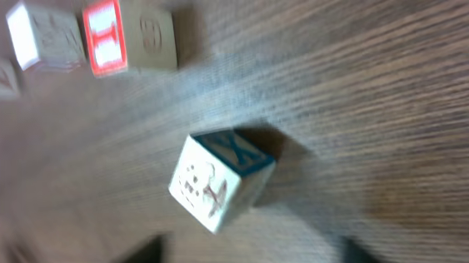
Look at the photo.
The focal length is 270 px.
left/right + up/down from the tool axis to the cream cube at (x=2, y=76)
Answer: Left by 0.233m, up by 0.029m.
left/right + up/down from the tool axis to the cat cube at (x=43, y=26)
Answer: Left by 0.131m, up by 0.071m.
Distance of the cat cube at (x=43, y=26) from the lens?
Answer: 0.167m.
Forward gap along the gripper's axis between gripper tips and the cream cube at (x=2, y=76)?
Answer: 0.180m.
